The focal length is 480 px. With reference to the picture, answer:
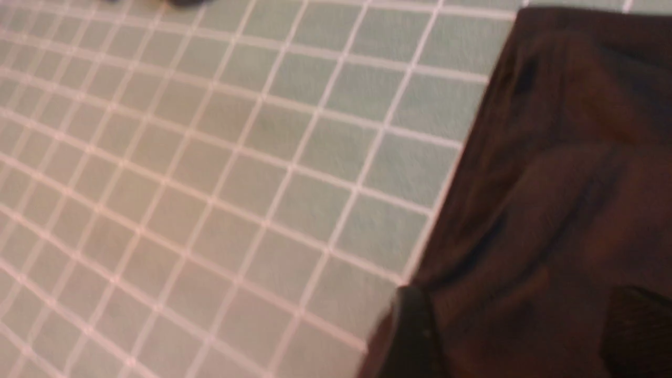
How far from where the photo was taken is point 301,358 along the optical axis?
283 millimetres

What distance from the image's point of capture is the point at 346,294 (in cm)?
28.1

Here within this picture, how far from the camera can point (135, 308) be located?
1.178ft

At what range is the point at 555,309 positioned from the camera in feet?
0.733

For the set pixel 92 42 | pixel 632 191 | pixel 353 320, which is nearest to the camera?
pixel 632 191

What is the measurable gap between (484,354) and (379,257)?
0.077 m

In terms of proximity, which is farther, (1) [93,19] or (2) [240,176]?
(1) [93,19]

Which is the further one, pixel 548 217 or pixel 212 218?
pixel 212 218

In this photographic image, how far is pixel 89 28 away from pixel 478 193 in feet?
1.505

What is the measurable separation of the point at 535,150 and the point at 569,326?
87 millimetres

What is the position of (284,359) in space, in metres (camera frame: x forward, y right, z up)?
(0.288, -0.037, -0.098)

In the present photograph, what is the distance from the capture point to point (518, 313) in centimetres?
23.1

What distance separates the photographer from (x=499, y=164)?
0.833ft

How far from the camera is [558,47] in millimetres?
256

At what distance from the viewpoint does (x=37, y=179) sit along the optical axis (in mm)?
462

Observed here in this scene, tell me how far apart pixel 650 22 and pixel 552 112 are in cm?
6.3

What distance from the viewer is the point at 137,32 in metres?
0.463

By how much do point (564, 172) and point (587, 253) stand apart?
4.0cm

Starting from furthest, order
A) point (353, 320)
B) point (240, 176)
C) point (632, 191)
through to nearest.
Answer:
1. point (240, 176)
2. point (353, 320)
3. point (632, 191)

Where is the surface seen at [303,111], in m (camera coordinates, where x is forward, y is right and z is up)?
(0.337, -0.030, 0.061)

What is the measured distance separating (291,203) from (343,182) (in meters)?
0.040

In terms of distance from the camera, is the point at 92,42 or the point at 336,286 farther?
the point at 92,42

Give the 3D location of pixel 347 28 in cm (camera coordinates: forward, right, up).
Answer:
(33.9, 0.1, 12.1)
